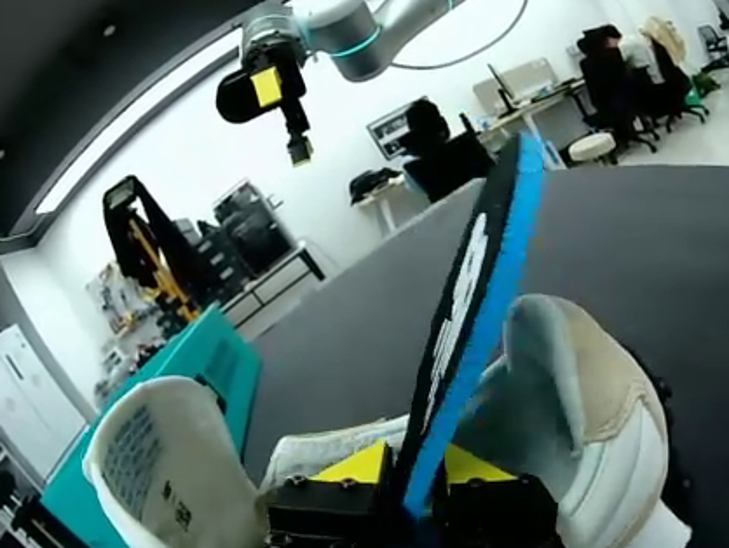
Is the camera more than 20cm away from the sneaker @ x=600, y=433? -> Nope.
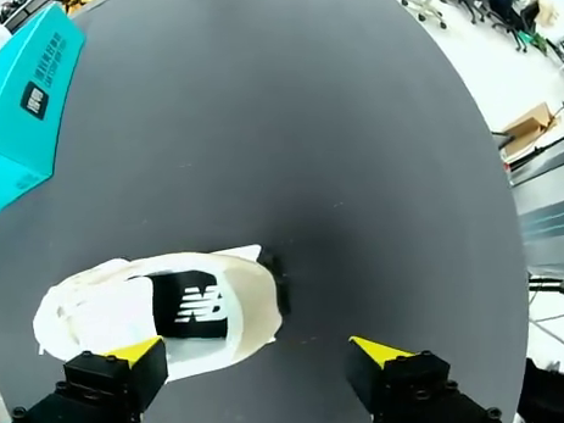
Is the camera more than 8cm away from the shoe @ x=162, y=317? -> Yep.
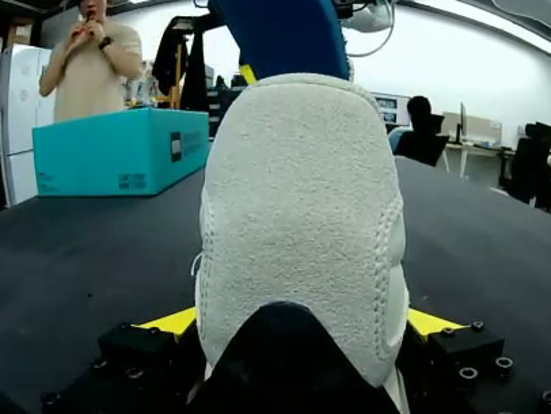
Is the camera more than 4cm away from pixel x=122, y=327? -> Yep.
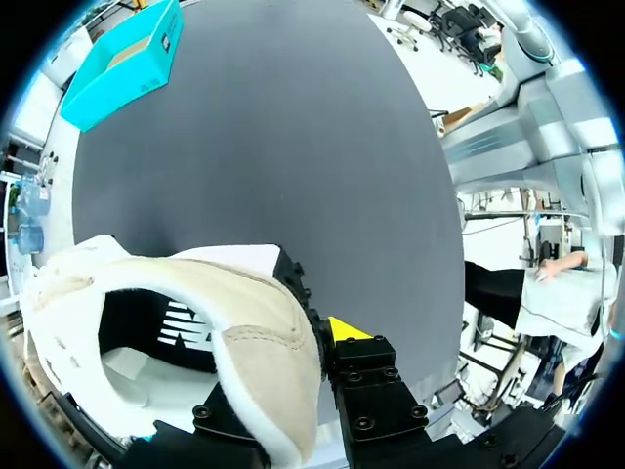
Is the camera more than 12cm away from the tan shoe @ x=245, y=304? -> Nope.
